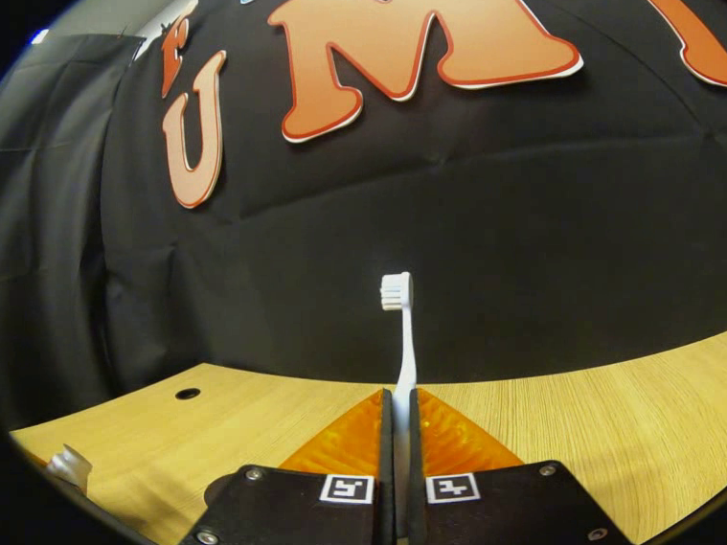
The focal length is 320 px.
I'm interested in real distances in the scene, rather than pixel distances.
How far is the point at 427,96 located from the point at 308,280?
282 millimetres

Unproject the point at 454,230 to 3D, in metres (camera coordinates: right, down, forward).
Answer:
(0.089, -0.047, 0.288)

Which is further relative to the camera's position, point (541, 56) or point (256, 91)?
point (256, 91)

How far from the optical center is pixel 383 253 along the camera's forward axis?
0.331 meters

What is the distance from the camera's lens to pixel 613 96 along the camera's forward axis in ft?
0.541

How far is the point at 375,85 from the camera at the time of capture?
26.8 centimetres

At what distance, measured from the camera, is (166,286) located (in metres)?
0.588

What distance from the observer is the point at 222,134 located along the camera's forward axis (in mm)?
391

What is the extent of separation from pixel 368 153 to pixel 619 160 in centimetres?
25.6

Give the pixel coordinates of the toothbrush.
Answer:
(408, 353)

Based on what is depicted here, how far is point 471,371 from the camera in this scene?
33.0 centimetres

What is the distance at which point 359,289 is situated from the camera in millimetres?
359

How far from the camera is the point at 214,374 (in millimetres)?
509

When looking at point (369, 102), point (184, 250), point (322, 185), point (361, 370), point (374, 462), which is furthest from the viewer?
point (184, 250)

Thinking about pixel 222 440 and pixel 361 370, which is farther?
pixel 361 370

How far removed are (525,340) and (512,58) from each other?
0.332m

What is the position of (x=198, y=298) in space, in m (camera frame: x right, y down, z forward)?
(-0.325, 0.060, 0.539)

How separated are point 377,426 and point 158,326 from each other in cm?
67.2
